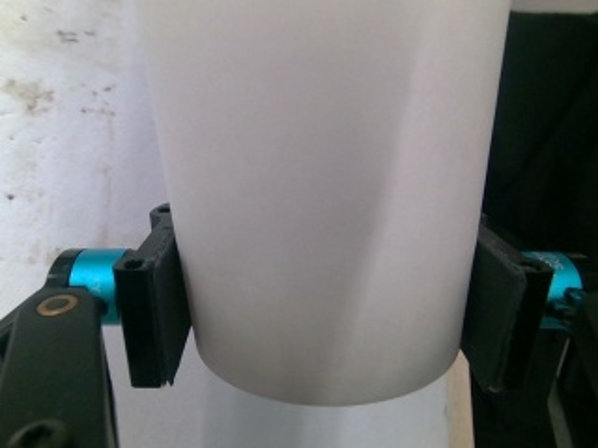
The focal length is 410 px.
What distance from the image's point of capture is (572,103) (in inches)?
12.39

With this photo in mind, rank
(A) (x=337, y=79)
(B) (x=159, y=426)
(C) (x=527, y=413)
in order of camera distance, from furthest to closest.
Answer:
(C) (x=527, y=413), (B) (x=159, y=426), (A) (x=337, y=79)

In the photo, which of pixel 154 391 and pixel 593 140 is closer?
pixel 154 391

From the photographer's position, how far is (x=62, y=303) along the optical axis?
0.204 ft

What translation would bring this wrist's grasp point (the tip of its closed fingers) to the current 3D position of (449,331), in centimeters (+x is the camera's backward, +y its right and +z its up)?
(3.8, 2.4, -1.2)

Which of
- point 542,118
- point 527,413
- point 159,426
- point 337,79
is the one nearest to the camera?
point 337,79

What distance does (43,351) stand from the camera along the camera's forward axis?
5.4cm

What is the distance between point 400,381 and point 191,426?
0.362ft

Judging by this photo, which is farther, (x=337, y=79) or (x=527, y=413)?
(x=527, y=413)

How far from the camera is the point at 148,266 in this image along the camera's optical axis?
2.71 inches

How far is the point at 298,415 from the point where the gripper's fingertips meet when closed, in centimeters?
8.1

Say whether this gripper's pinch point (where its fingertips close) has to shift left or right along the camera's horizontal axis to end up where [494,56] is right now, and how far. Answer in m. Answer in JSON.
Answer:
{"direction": "right", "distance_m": 0.026}

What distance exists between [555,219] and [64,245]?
0.326 metres

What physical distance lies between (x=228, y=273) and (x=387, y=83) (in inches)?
1.50

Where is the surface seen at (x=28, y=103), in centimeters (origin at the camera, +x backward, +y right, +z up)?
(-16.4, -11.4, 5.1)

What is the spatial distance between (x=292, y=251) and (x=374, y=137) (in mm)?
21

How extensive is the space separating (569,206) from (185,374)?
0.296 metres

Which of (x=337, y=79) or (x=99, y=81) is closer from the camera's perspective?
(x=337, y=79)

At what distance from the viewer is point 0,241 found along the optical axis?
0.506ft

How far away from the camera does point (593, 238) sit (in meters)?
0.299

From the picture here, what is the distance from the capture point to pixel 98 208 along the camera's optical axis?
0.529ft

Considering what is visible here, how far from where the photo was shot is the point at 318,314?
2.63 inches

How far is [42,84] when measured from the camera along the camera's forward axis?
0.166 meters

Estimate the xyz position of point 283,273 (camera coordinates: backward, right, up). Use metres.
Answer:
(-0.065, -0.003, -0.008)

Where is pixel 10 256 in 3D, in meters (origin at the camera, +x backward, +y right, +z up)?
(-0.154, -0.115, -0.013)

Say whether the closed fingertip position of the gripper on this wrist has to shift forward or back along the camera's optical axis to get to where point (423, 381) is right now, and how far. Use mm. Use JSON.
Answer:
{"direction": "back", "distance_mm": 37}
